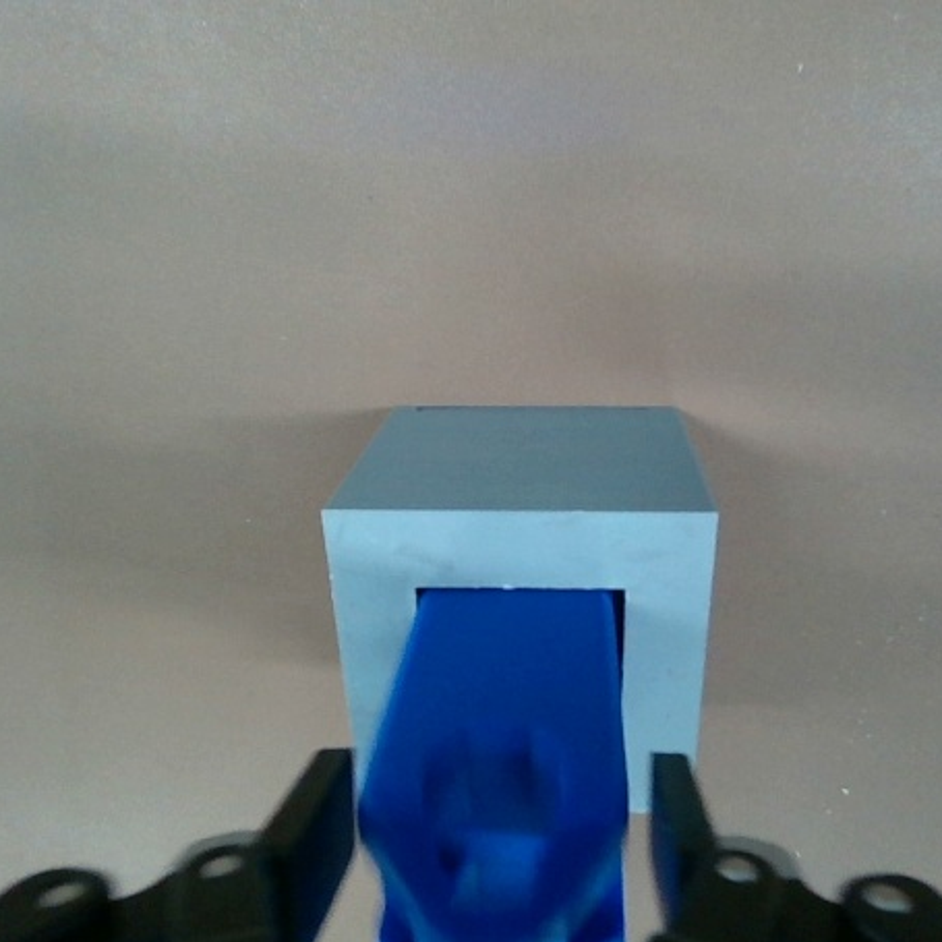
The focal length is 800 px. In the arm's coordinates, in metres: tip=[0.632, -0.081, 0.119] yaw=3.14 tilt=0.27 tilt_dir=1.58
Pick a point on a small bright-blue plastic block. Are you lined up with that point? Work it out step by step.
Small bright-blue plastic block: at (493, 812)
Spot straight below the gripper: (514, 772)
Offset right in the picture ≈ -0.002 m
Offset up in the picture ≈ 0.011 m, after correcting for the viewing angle (in raw pixels, the point is below the landing spot)
Picture right, in the arm's axes = (cos(yaw), sin(yaw)) = (cos(3.14), sin(3.14)) = (-1.000, 0.002)
Picture up, in the arm's axes = (-sin(yaw), cos(yaw)) = (-0.002, -1.000)
Move = offset right × picture right + offset up × picture up = -0.002 × (-1.000, 0.002) + 0.011 × (-0.002, -1.000) = (0.002, -0.011) m
Goal = tip + move = (0.632, -0.081) + (0.002, -0.011) = (0.634, -0.092) m
Distance to move = √(0.002² + (-0.011)²) = 0.011 m
Lined up (within 0.02 m)? 0.011 < 0.02, so yes
